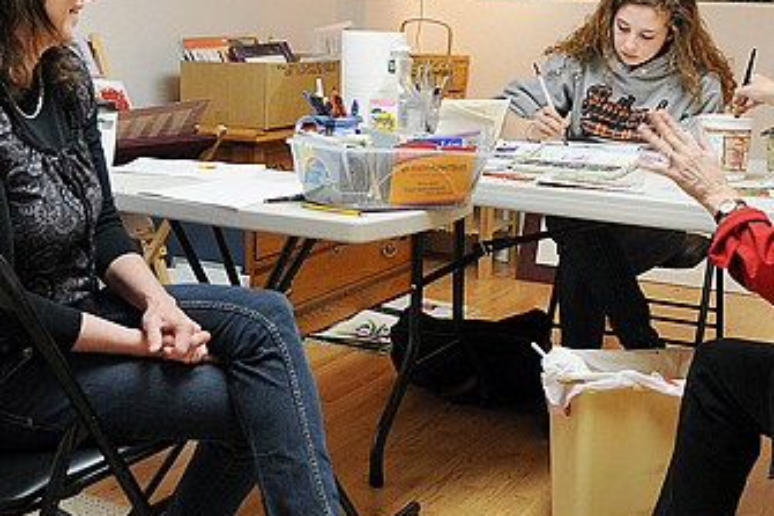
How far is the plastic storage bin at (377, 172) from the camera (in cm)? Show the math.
Opposite edges: (293, 167), (480, 172)
Physical size ≈ 35.2 cm
Size in pixels = √((480 - 293)² + (172 - 167)²) = 187 px
Focal length ≈ 1150 px
Distance = focal length · physical size / size in pixels = 1150 · 35.2 / 187 = 216.5 cm
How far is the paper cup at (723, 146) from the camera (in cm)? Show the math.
Opposite edges: (729, 114), (729, 174)
Physical size ≈ 13.6 cm
Size in pixels = 174 - 114 = 60 px
Distance = focal length · physical size / size in pixels = 1150 · 13.6 / 60 = 260.7 cm
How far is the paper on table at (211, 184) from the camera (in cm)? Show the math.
Opposite edges: (142, 191), (301, 191)
Physical size ≈ 31.6 cm
Size in pixels = 301 - 142 = 159 px
Distance = focal length · physical size / size in pixels = 1150 · 31.6 / 159 = 228.6 cm
